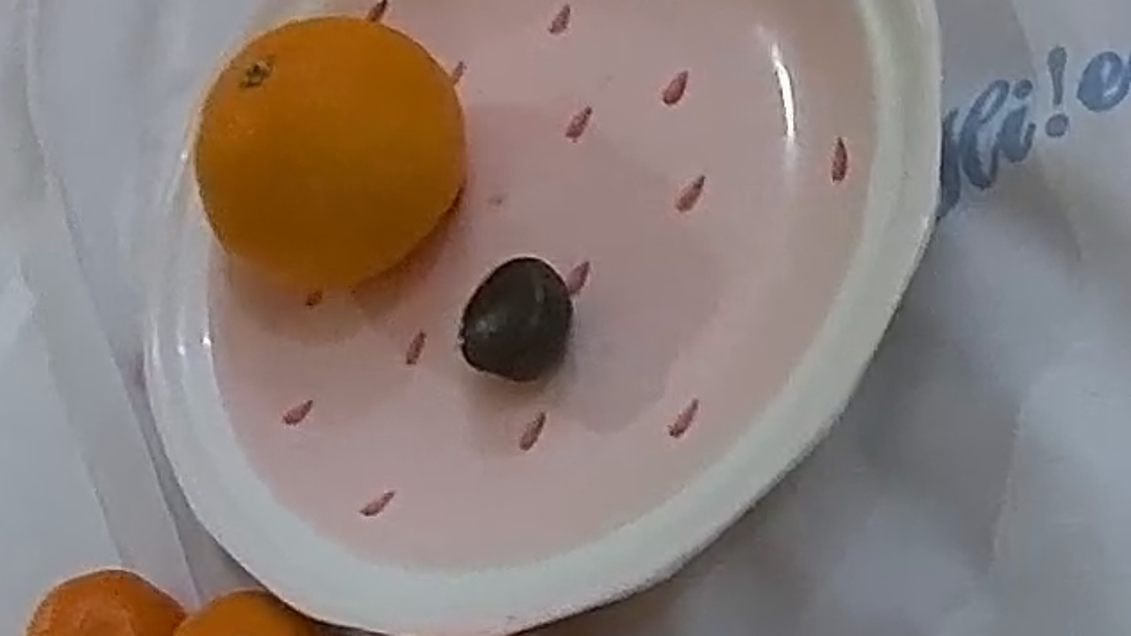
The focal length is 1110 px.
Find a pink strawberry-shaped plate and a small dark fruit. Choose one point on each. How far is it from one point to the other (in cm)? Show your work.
Pink strawberry-shaped plate: pixel (685, 25), depth ≈ 24.1 cm
Small dark fruit: pixel (515, 324), depth ≈ 22.1 cm
Offset across the image ≈ 7.8 cm
Depth offset = 24.1 − 22.1 = 2.0 cm
Total distance = √(offset across the image² + depth offset²) = √(7.8² + 2.0²) = 8.1 cm
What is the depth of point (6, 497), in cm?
28.0
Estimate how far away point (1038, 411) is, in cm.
17.5
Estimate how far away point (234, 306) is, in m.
0.266
